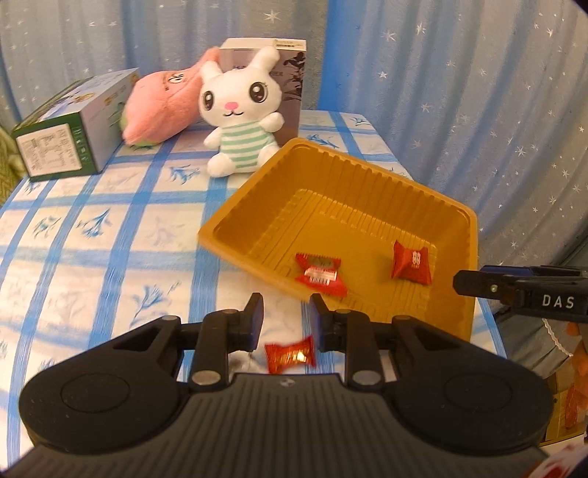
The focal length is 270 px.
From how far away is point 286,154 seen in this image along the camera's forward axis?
34.3cm

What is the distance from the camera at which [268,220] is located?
0.339 m

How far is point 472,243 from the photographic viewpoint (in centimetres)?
26.7

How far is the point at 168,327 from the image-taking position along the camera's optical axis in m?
0.084

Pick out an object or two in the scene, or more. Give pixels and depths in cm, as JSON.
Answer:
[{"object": "pale crumpled wrapper", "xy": [243, 362], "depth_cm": 22.0}, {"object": "pink plush toy", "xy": [162, 107], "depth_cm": 39.7}, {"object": "tablecloth", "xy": [92, 235], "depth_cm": 31.3}, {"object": "red wrapped candy", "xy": [290, 355], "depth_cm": 23.2}, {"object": "green-and-white box", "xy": [70, 129], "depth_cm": 32.5}, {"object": "tall grey carton", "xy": [290, 77], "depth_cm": 38.1}]

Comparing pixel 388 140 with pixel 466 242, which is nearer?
pixel 466 242

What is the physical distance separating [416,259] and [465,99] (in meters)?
0.484

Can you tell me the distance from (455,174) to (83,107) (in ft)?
2.830

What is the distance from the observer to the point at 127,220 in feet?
1.104

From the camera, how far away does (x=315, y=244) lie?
33.2cm

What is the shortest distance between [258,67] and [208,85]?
0.253 feet

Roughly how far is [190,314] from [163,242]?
10.5 cm

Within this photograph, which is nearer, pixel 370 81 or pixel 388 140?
pixel 370 81

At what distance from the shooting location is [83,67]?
1.806 feet

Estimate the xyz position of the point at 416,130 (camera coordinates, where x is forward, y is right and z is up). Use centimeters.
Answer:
(61.9, 33.4, 26.4)

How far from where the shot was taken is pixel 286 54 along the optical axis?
0.352 m

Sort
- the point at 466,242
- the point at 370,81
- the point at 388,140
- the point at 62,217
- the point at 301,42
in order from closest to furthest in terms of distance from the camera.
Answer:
the point at 466,242, the point at 62,217, the point at 301,42, the point at 370,81, the point at 388,140

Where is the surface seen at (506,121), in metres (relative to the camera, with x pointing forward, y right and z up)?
(0.533, 0.609, 0.311)
